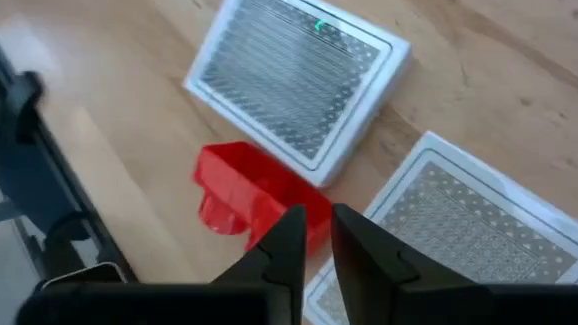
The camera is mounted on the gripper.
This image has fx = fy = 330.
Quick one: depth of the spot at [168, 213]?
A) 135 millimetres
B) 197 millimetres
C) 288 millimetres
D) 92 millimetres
B
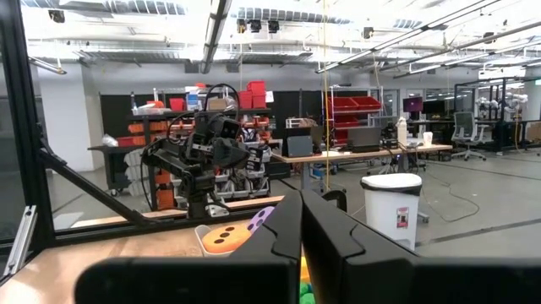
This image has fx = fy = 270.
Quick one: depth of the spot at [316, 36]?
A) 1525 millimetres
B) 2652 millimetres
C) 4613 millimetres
C
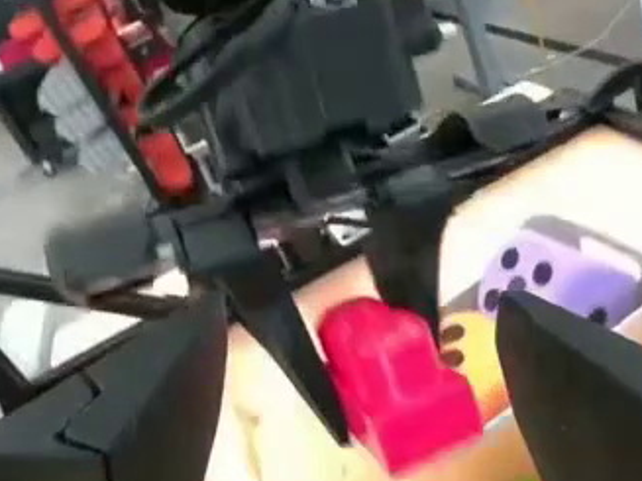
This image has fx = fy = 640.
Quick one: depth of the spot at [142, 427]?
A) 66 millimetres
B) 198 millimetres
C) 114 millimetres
A
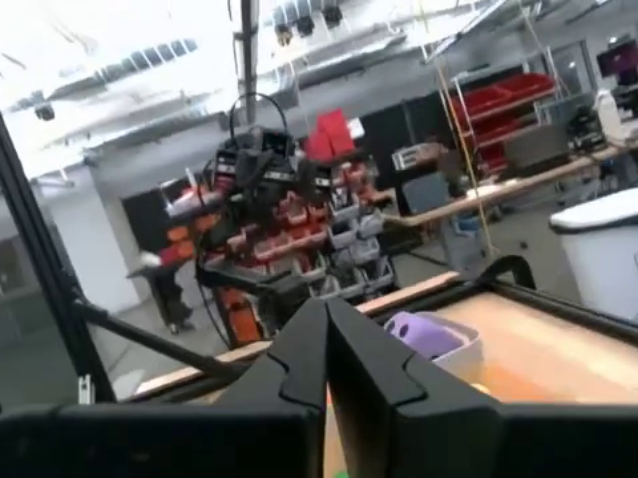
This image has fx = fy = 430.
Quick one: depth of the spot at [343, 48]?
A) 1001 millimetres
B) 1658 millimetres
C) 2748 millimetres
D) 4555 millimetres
D
